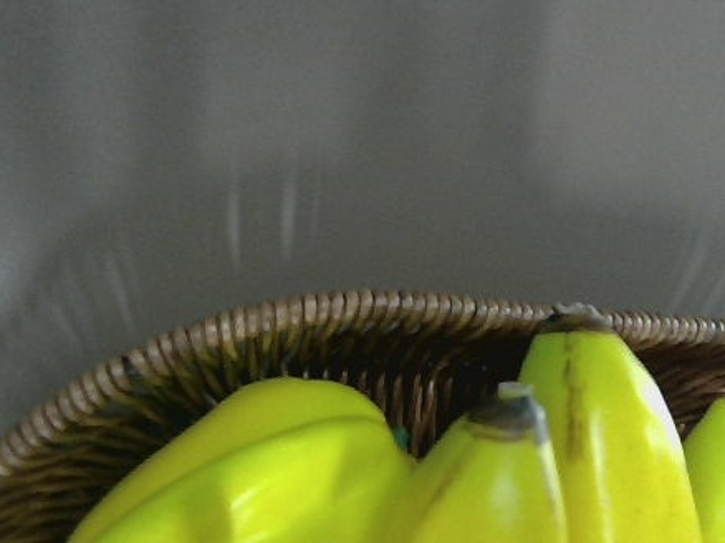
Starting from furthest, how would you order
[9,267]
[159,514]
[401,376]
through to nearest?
[401,376]
[9,267]
[159,514]

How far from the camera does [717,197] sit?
0.252m

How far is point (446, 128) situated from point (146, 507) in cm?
12.6

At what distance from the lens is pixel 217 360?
0.581 ft

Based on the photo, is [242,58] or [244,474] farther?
[242,58]

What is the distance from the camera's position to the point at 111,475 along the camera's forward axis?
7.81 inches

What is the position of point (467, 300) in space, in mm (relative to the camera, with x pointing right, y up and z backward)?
(25, -7, -184)

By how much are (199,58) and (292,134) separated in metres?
0.031

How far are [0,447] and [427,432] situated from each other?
12.3 centimetres

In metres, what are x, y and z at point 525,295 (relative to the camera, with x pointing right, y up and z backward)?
(0.051, -0.008, -0.241)

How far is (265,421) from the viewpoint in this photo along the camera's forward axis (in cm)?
17.4

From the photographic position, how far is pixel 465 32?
0.682 ft

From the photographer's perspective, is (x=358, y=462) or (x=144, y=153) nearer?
(x=358, y=462)

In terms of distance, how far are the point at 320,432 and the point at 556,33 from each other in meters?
0.130

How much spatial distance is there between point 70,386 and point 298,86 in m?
0.094

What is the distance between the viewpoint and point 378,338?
19.6 centimetres

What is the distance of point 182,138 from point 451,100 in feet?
0.243

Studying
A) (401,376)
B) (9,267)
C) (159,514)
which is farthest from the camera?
(401,376)

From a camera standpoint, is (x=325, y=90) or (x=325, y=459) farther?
(x=325, y=90)

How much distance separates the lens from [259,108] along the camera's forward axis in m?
0.197

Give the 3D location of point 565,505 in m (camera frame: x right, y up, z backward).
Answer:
(0.041, -0.047, -0.156)

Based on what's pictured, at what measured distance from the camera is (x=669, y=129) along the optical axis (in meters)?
0.238

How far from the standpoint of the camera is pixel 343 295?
174mm
